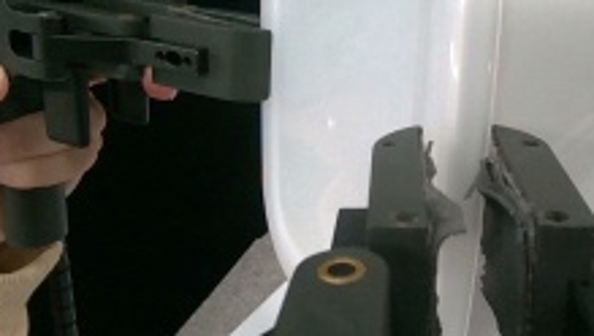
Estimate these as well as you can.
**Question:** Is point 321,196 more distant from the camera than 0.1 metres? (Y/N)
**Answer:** Y

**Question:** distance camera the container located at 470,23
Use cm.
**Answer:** Estimated at 10.4 centimetres.

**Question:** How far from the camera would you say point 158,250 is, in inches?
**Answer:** It's about 57.5 inches away.

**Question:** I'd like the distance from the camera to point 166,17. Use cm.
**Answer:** Around 20.5 centimetres.

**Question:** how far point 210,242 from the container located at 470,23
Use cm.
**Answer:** Around 147.3 centimetres, point to point.

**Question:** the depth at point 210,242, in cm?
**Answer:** I'd say 154.2 centimetres.

